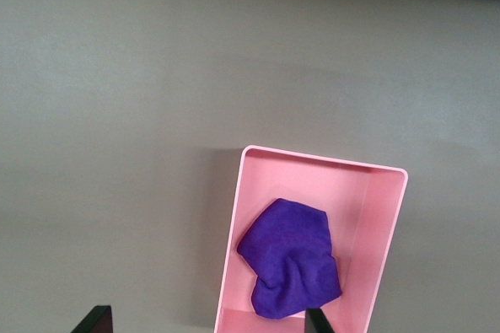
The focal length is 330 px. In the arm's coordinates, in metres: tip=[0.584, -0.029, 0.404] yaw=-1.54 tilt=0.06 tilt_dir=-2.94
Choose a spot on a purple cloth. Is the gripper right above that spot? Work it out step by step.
Purple cloth: pixel (285, 245)
Where the gripper would land: (222, 188)
Offset right in the image ≈ 0.107 m
Offset up in the image ≈ -0.098 m
Image right, in the arm's axes = (cos(yaw), sin(yaw)) = (cos(-1.54), sin(-1.54)) = (0.031, -1.000)
Image up, in the arm's axes = (-sin(yaw), cos(yaw)) = (1.000, 0.031)
Move = offset right * image right + offset up * image up = 0.107 * (0.031, -1.000) + (-0.098) * (1.000, 0.031) = (-0.095, -0.110) m
Target = tip + move = (0.584, -0.029) + (-0.095, -0.110) = (0.489, -0.139) m
Length of the move = sqrt((-0.095)^2 + (-0.110)^2) = 0.145 m
Lined up (within 0.02 m)? 0.145 >= 0.02, so no
